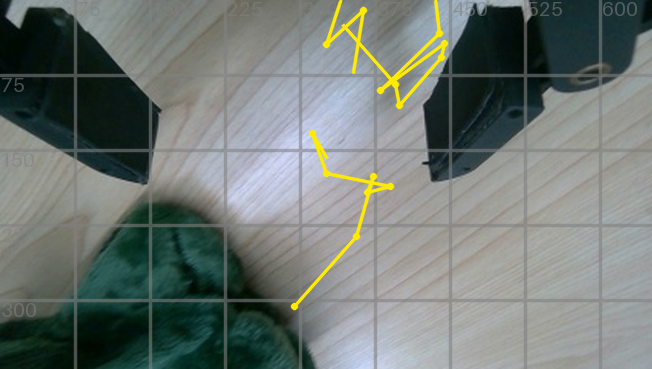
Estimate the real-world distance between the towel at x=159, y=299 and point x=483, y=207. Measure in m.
0.135 m

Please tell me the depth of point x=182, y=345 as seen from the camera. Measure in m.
0.119 m

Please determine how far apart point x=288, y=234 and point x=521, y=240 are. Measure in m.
0.105 m

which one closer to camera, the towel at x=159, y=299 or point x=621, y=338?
the towel at x=159, y=299

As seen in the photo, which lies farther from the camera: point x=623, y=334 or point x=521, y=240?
point x=623, y=334

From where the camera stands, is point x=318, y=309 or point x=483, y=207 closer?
point x=483, y=207

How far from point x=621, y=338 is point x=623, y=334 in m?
0.004 m

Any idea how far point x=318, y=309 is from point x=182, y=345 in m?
0.066 m

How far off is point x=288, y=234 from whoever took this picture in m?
0.145 m

